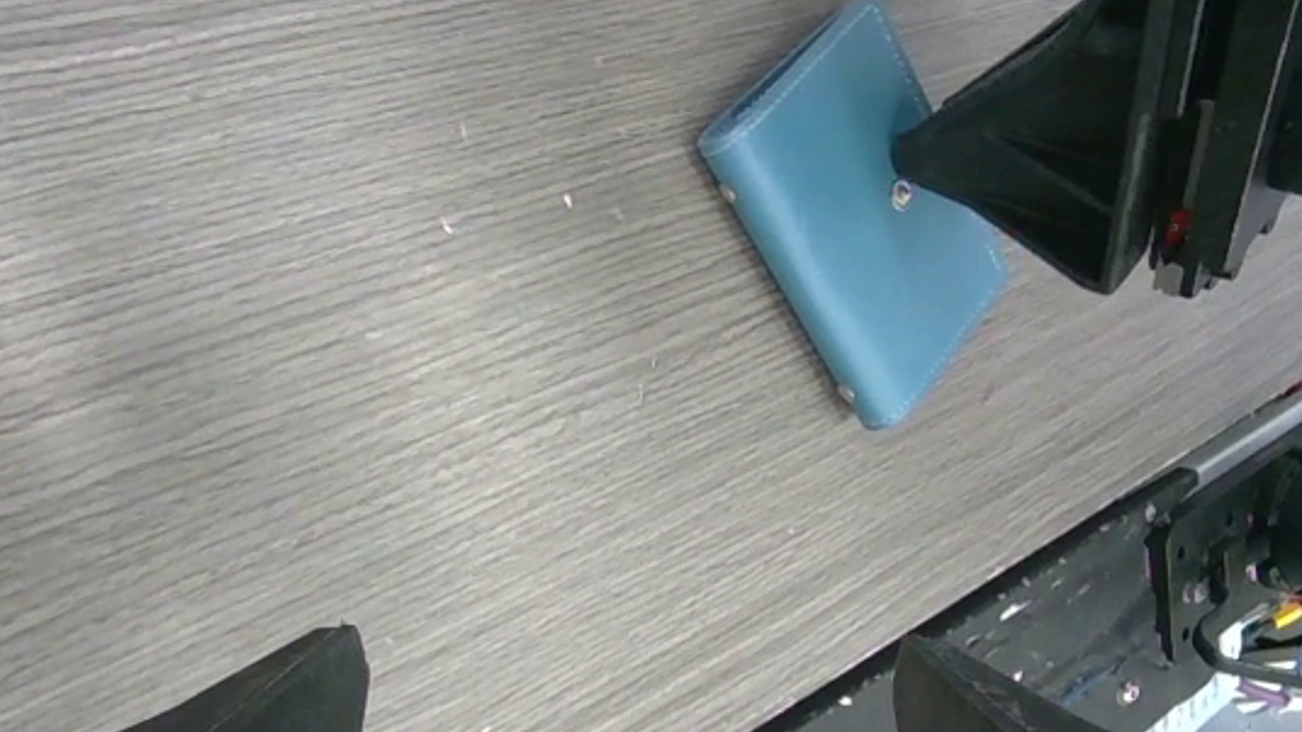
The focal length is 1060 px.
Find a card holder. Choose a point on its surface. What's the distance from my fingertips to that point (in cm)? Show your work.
Where the fingertips would meet: at (622, 651), depth ≈ 14.9 cm
Card holder: at (884, 256), depth ≈ 31.3 cm
Ahead = object depth - fingertip depth = 31.3 - 14.9 = 16.4 cm
Right of the fingertips ≈ 7.5 cm
Down from the fingertips ≈ -9.7 cm
Total distance = sqrt(ahead^2 + right^2 + down^2) = sqrt(16.4^2 + 7.5^2 + (-9.7)^2) = 20.5 cm
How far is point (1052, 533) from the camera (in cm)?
41.3
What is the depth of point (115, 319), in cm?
21.7
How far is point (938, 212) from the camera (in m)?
0.324
